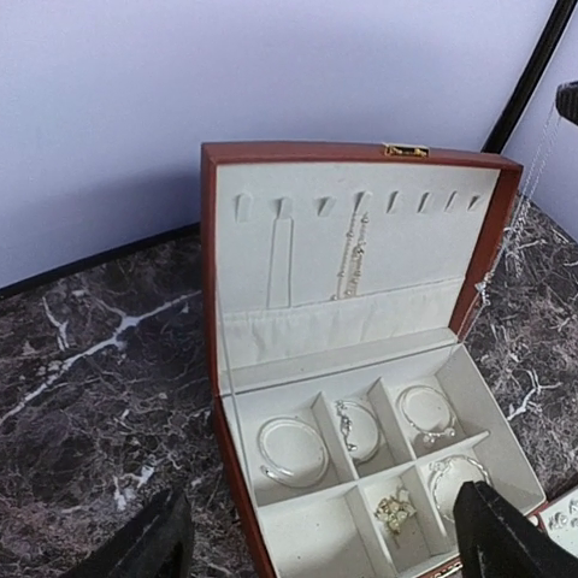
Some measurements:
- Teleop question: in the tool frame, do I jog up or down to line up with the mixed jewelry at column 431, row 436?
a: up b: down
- b: down
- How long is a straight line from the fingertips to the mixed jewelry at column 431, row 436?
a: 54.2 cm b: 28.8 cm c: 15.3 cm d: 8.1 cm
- b: 28.8 cm
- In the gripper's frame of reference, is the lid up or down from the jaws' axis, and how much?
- 0.2 cm up
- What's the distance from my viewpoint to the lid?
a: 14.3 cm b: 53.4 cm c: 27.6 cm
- c: 27.6 cm
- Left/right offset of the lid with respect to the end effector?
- 1.3 cm to the right
